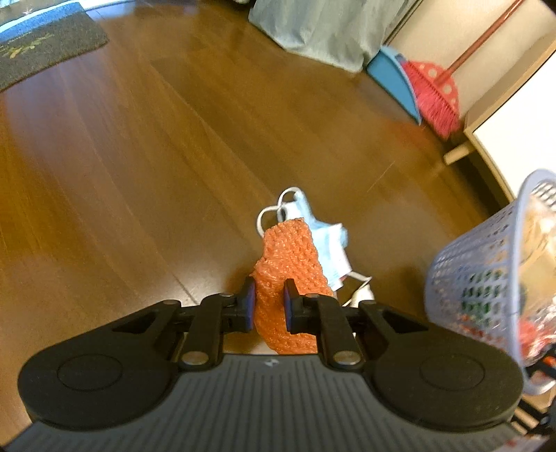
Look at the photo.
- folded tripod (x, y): Not in view.
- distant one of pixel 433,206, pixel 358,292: Pixel 433,206.
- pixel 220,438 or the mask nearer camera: Pixel 220,438.
